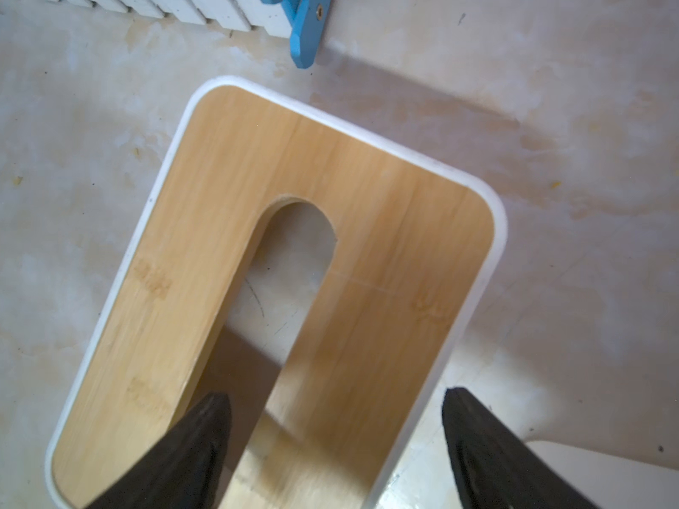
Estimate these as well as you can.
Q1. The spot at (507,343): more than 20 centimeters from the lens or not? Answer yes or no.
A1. no

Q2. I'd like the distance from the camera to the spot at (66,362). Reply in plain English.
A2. Estimated at 18.7 centimeters.

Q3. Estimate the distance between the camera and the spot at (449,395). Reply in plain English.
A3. The camera is 9.4 centimeters from the spot at (449,395).

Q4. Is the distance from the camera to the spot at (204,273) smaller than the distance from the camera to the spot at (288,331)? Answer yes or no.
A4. yes

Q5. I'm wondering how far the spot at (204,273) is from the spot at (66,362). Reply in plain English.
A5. About 16.8 centimeters apart.

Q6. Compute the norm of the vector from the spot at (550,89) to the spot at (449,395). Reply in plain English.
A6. They're about 13.6 centimeters apart.

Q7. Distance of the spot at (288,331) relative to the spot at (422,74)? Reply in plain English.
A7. Straight line: 14.4 centimeters.

